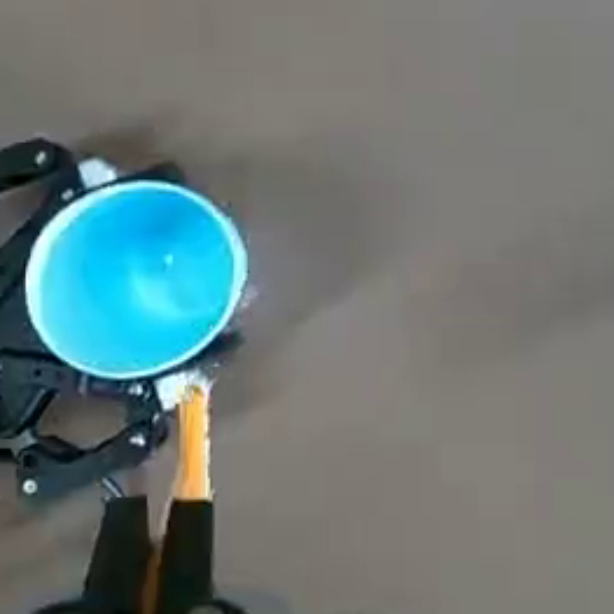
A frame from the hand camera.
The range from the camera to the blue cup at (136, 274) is 37.8 centimeters.
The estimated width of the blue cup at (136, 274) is 8.0 centimeters.
